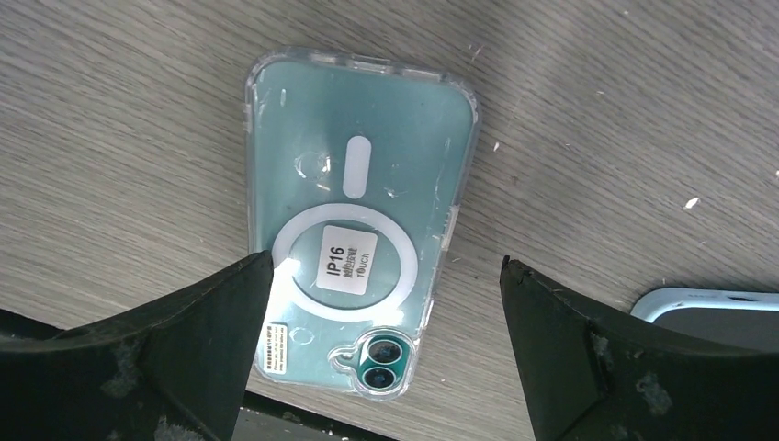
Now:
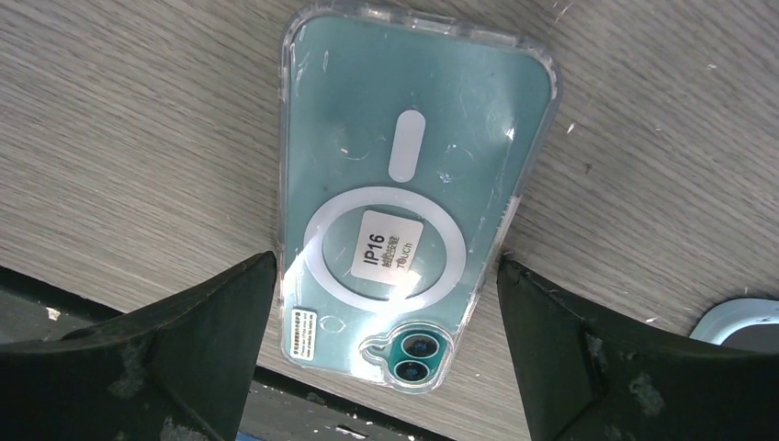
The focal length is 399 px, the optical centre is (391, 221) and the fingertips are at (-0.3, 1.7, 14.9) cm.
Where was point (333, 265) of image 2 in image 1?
[300, 278]
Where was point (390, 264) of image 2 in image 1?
[351, 274]
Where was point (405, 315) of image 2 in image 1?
[369, 322]
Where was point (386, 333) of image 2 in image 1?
[353, 342]
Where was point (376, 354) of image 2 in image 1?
[344, 363]
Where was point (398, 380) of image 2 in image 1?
[367, 389]
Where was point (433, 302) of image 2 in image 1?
[393, 308]
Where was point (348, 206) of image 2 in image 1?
[310, 222]
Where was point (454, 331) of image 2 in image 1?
[414, 335]
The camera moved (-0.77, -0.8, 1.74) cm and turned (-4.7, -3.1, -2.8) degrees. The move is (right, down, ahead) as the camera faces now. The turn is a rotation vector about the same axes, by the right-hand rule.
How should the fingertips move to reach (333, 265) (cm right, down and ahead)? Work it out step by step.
Match in image 1: (300, 278)
Lens distortion: small
Without the rotation = (300, 278) rotated by (4.7, 3.1, 2.8) degrees = (321, 241)
Shift in y = 241 - 265 = -24 px
Pixels from centre = 241 - 221 = 20 px
Depth = (focal length · move down - pixels from centre · move ahead) / shift = (399 · (-0.8) - 20 · 1.74) / (-24) = (-319.2 - 34.8) / (-24) = -354 / (-24) = 14.8 cm
Right of the camera = (x - centre x) · depth / focal length = (333 - 391) · 14.8 / 399 = -2.2 cm
Down from the camera = (y - centre y) · depth / focal length = (265 - 221) · 14.8 / 399 = 1.6 cm
Offset = (right, down, depth) - fingertips = (-2.2, 1.6, 14.8) - (-0.3, 1.7, 14.9) = (-1.9, -0.1, -0.1) cm
Is that point where the fingertips would close? yes
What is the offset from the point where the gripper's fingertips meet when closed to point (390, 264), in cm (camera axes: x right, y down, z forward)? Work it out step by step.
Match in image 1: (351, 274)
Lens distortion: small
Without the rotation = (351, 274) rotated by (4.7, 3.1, 2.8) degrees = (371, 239)
Shift in y = 239 - 264 = -25 px
Pixels from centre = 239 - 221 = 18 px
Depth = (focal length · move down - pixels from centre · move ahead) / shift = (399 · (-0.8) - 18 · 1.74) / (-25) = (-319.2 - 31.32) / (-25) = -350.52 / (-25) = 14.0 cm
Right of the camera = (x - centre x) · depth / focal length = (390 - 391) · 14.0 / 399 = 0.0 cm
Down from the camera = (y - centre y) · depth / focal length = (264 - 221) · 14.0 / 399 = 1.5 cm
Offset = (right, down, depth) - fingertips = (0.0, 1.5, 14.0) - (-0.3, 1.7, 14.9) = (0.3, -0.2, -0.9) cm
Is that point where the fingertips would close? yes
